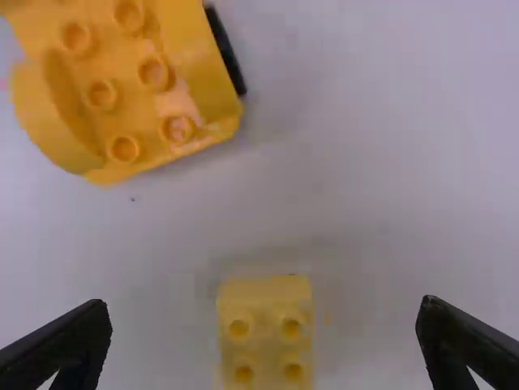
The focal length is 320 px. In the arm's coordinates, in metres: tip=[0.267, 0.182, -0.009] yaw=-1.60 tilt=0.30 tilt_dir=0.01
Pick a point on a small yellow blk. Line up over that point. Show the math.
Small yellow blk: at (266, 334)
Spot straight below the gripper: (263, 307)
Offset right in the picture ≈ 0.001 m
Offset up in the picture ≈ -0.008 m
Picture right, in the arm's axes = (cos(yaw), sin(yaw)) = (cos(-1.60), sin(-1.60)) = (-0.029, -1.000)
Picture up, in the arm's axes = (-sin(yaw), cos(yaw)) = (1.000, -0.029)
Move = offset right × picture right + offset up × picture up = 0.001 × (-0.029, -1.000) + (-0.008) × (1.000, -0.029) = (-0.008, -0.001) m
Goal = tip + move = (0.267, 0.182) + (-0.008, -0.001) = (0.259, 0.181) m
Distance to move = √((-0.008)² + (-0.001)²) = 0.008 m
Lined up before the move (within 0.02 m)? 0.008 < 0.02, so yes
